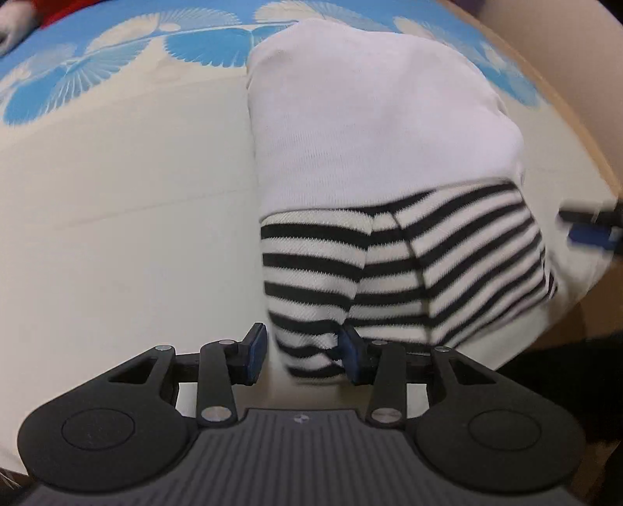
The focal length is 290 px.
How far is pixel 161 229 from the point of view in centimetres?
17.7

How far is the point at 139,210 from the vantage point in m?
0.178

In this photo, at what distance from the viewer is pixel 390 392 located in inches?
2.78

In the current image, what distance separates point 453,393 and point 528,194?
368 millimetres

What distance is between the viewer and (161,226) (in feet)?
0.583

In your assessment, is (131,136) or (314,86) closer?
(314,86)

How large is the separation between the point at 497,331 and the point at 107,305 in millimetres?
286

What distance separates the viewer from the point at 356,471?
0.043 meters

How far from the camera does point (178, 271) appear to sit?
6.75 inches

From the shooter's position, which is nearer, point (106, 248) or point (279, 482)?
point (279, 482)

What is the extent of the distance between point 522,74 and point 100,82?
100.0 centimetres

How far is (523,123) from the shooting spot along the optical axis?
1.286 feet

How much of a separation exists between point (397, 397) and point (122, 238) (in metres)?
0.189

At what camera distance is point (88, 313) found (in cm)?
15.4

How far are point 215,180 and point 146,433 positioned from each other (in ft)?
0.600

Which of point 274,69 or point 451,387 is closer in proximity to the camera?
point 451,387

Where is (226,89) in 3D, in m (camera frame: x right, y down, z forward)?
(-0.081, -0.172, 0.247)

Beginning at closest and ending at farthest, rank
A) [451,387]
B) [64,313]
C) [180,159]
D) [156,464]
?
[156,464], [451,387], [64,313], [180,159]

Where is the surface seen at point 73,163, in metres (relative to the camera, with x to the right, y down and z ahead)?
(-0.206, -0.086, 0.182)

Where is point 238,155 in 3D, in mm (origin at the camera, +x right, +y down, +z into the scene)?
(-54, -83, 214)

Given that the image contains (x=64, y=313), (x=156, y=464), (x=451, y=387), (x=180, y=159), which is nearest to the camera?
(x=156, y=464)

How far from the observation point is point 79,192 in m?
0.174

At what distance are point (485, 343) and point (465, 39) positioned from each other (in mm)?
831
